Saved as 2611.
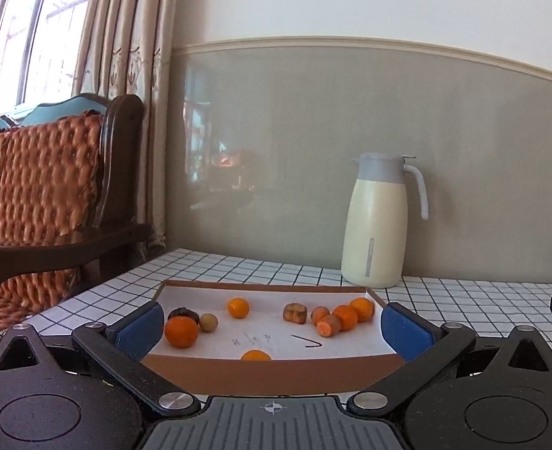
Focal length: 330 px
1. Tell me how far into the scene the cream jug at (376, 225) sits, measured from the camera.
63.6cm
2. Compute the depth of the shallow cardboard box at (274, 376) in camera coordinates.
30.4cm
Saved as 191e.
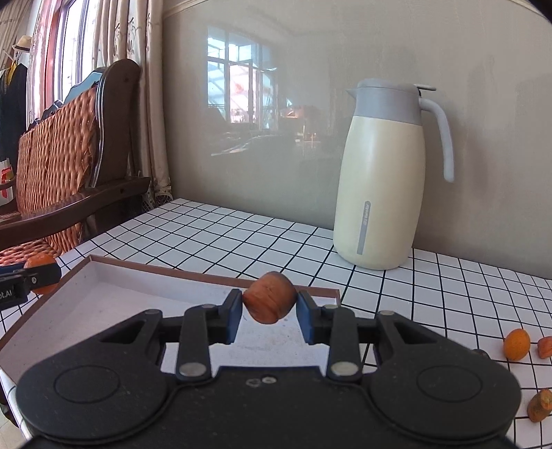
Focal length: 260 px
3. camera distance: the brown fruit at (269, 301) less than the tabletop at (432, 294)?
Yes
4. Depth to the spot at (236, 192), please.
61.2cm
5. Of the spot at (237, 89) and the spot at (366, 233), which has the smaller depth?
The spot at (366, 233)
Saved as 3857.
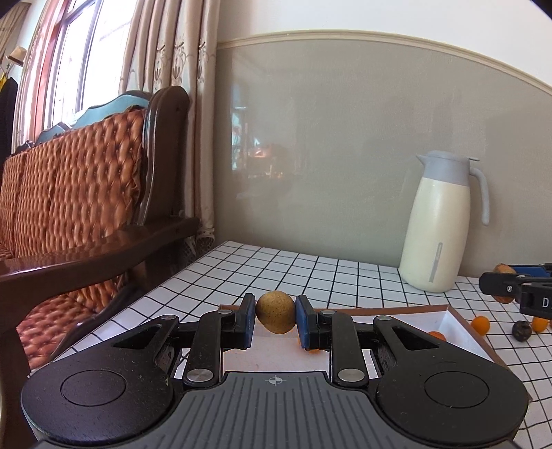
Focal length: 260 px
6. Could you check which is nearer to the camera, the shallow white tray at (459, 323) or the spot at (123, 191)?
The shallow white tray at (459, 323)
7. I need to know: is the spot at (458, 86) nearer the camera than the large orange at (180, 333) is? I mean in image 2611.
No
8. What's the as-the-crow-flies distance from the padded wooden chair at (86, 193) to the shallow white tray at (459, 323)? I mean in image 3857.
85.5cm
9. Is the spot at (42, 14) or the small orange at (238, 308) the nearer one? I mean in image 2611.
The small orange at (238, 308)
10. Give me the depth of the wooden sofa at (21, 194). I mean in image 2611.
75.4cm
